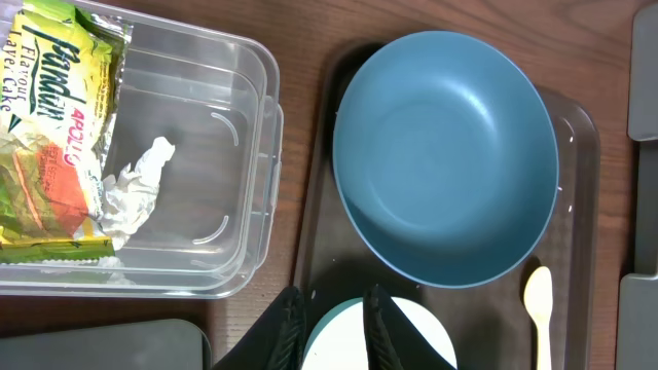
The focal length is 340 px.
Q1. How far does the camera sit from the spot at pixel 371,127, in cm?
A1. 29.2 centimeters or so.

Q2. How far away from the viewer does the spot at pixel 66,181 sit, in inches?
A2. Estimated at 6.8 inches.

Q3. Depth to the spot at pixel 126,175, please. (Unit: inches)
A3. Roughly 8.4 inches from the viewpoint.

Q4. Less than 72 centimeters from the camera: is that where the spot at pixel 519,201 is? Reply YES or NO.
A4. YES

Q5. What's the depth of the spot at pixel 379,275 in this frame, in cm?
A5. About 29.0 centimeters.

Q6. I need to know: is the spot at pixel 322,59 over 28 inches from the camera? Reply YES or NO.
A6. NO

